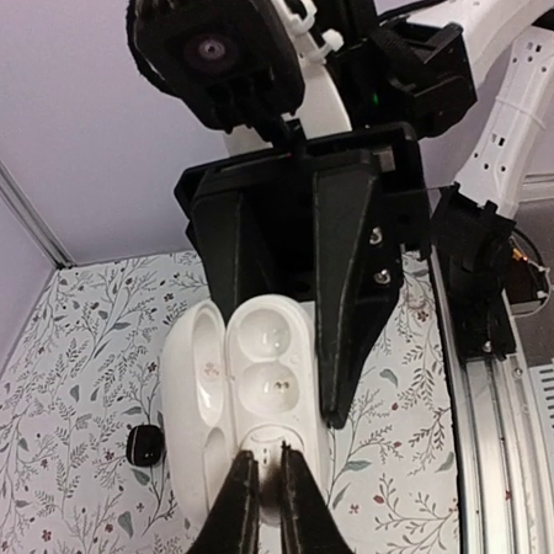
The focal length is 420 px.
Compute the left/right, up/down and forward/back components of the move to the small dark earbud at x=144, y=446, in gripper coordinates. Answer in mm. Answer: left by 146 millimeters, down by 307 millimeters, forward by 239 millimeters
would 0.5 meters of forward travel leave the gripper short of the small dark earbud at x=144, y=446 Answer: no
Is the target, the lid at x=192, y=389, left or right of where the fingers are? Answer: left
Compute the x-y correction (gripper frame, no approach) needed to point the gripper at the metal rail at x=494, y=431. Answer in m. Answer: right by 0.228 meters, down by 0.231 meters
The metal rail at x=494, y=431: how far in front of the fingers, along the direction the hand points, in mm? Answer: about 184 millimeters
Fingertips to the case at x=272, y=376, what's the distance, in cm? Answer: about 2.4 centimeters
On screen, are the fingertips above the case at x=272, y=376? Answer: no
